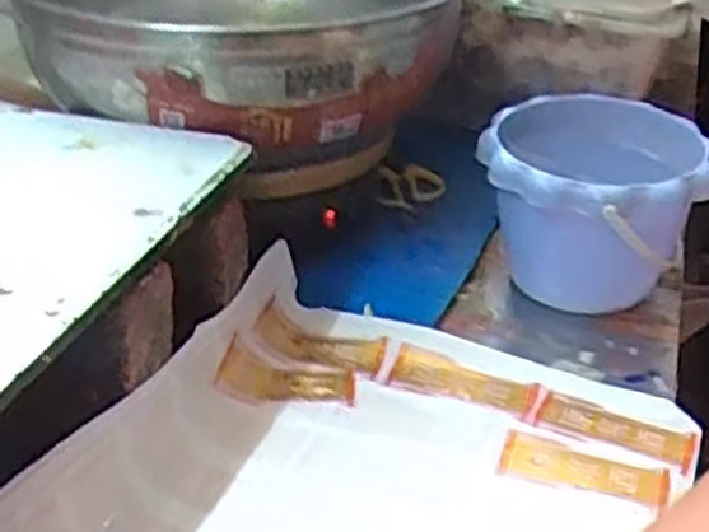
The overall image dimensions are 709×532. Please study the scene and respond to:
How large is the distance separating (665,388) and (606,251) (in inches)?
3.75

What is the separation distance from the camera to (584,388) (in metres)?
0.605

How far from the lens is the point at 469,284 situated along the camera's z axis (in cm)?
71.1

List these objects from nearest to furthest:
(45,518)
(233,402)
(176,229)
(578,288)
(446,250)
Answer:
(45,518) → (176,229) → (233,402) → (578,288) → (446,250)

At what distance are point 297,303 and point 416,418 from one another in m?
0.126

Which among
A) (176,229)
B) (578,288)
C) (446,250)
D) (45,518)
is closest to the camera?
(45,518)

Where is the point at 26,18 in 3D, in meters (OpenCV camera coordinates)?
(-0.204, -0.154, 0.607)

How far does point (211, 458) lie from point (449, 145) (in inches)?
16.51

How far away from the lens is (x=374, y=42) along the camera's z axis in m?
0.587

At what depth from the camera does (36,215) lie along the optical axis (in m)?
0.501

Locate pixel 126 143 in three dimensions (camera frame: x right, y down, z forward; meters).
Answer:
(-0.135, -0.073, 0.577)

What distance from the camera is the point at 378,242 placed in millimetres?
738

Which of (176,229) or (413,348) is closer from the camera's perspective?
(176,229)

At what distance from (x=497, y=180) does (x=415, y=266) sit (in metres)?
0.122

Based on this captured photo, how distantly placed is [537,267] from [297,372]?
184 millimetres

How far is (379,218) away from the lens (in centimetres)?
77.2

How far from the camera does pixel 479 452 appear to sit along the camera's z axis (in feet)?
1.805

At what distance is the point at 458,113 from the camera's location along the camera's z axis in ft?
2.810

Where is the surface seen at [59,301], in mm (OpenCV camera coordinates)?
(-133, 16, 440)

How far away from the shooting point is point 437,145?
0.848 meters

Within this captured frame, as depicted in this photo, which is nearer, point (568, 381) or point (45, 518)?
point (45, 518)

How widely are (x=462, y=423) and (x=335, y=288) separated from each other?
155mm

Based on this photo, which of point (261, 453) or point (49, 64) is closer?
point (261, 453)
